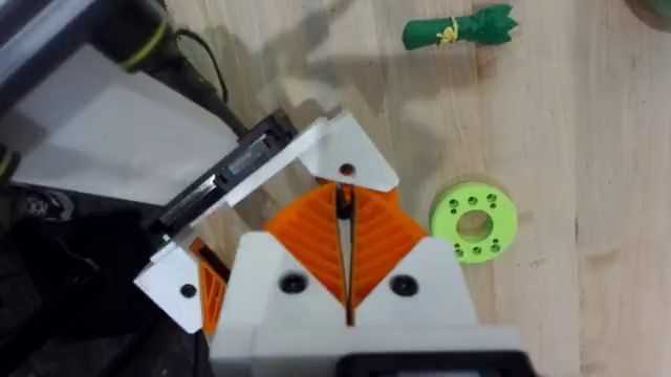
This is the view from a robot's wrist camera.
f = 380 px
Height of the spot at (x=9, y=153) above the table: 0.282 m
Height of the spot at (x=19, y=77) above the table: 0.301 m
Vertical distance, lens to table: 0.396 m
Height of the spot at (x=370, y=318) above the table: 0.313 m
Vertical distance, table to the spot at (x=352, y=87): 0.000 m
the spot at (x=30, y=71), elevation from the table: 0.300 m
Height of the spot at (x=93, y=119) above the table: 0.264 m
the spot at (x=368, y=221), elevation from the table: 0.263 m
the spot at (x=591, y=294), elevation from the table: 0.000 m
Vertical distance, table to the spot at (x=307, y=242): 0.278 m
